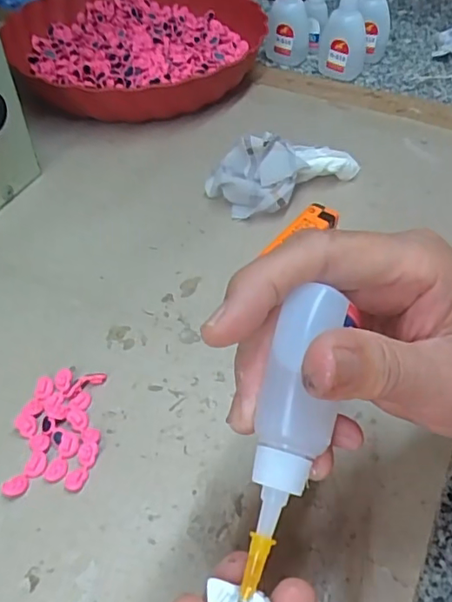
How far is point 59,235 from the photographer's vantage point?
39.2 cm

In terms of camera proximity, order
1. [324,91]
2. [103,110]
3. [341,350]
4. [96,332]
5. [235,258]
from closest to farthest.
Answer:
1. [341,350]
2. [96,332]
3. [235,258]
4. [103,110]
5. [324,91]

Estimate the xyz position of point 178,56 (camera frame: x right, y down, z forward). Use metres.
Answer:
(-0.045, -0.234, 0.518)

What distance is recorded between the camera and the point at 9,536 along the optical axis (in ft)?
0.832

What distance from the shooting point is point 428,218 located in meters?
0.404

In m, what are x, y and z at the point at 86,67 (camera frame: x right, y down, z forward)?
(-0.125, -0.209, 0.488)

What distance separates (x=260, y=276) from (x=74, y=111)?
1.225ft

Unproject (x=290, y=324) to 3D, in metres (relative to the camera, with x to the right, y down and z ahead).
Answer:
(0.020, 0.007, 0.169)

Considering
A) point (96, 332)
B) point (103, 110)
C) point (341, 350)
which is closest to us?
point (341, 350)

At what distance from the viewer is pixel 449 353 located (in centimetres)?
17.5

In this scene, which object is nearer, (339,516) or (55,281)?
(339,516)

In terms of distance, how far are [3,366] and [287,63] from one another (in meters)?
0.426

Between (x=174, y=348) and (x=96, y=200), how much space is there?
0.155 meters

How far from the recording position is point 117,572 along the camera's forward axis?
0.792ft

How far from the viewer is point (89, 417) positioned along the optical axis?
29.5 cm

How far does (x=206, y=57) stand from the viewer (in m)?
0.516

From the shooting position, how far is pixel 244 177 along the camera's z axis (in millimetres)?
397

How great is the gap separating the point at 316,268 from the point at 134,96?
1.077ft

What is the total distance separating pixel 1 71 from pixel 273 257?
0.980 feet

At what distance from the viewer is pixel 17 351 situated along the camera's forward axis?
1.067 feet

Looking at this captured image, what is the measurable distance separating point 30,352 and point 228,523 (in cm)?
15.1

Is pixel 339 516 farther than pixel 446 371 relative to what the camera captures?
Yes

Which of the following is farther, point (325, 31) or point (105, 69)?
point (325, 31)
